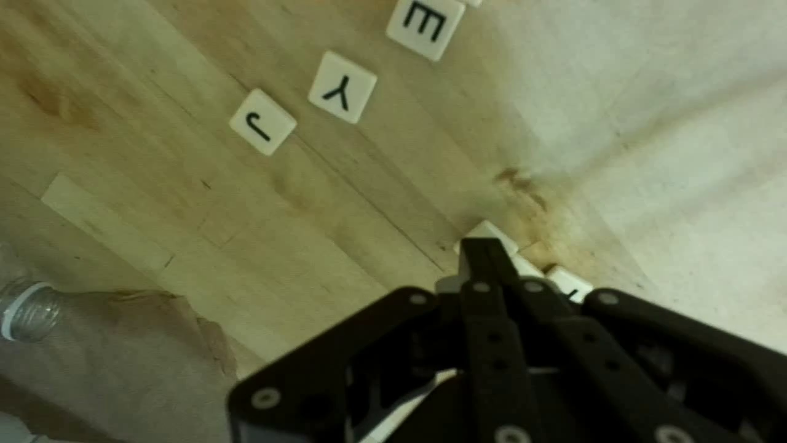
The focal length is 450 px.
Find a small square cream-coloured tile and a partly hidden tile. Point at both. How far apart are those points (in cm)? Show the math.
Small square cream-coloured tile: pixel (263, 123), depth ~ 16.3 cm
Partly hidden tile: pixel (484, 231), depth ~ 18.1 cm
Difference across the image ~ 9.2 cm
Depth difference = 18.1 - 16.3 = 1.8 cm
Total distance = sqrt(difference across the image**2 + depth difference**2) = sqrt(9.2**2 + 1.8**2) = 9.4 cm
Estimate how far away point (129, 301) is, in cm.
23.5
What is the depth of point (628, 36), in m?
0.134
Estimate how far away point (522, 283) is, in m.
0.131
